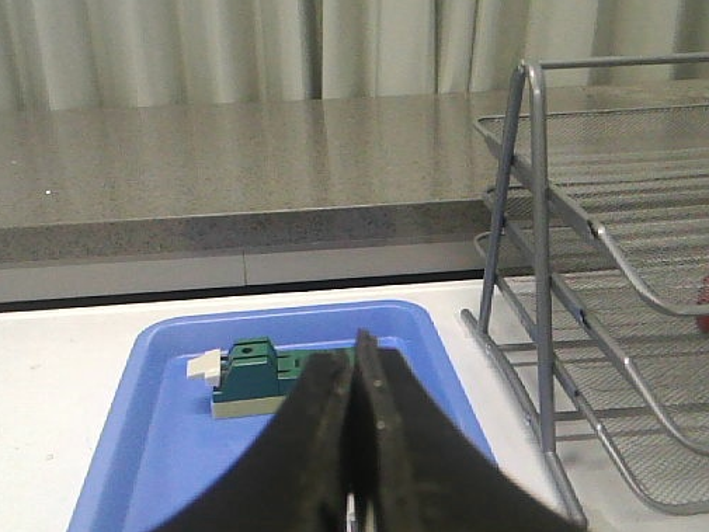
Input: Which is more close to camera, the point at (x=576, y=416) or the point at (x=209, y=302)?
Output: point at (x=576, y=416)
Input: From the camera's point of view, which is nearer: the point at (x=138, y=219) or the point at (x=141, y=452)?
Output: point at (x=141, y=452)
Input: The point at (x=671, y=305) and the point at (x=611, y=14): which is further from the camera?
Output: point at (x=611, y=14)
